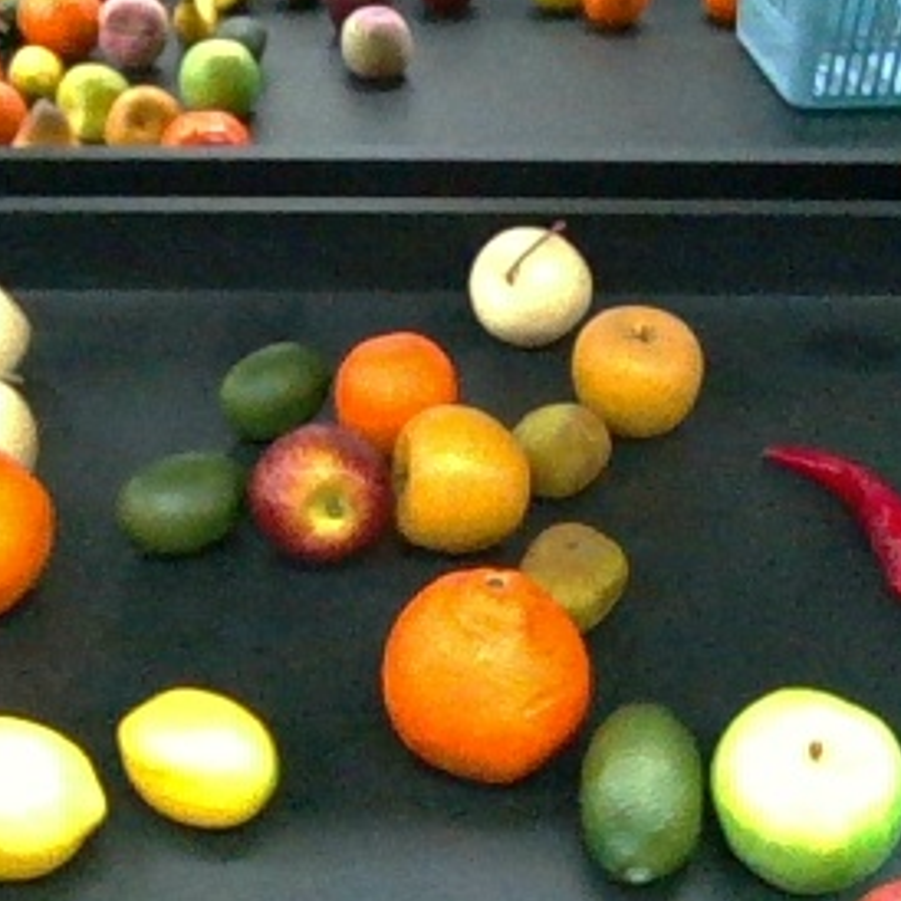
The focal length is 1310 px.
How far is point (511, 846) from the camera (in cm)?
58.8
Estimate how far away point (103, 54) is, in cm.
148.9
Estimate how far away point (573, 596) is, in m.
0.684
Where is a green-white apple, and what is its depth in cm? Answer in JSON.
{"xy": [807, 771], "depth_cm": 54.5}
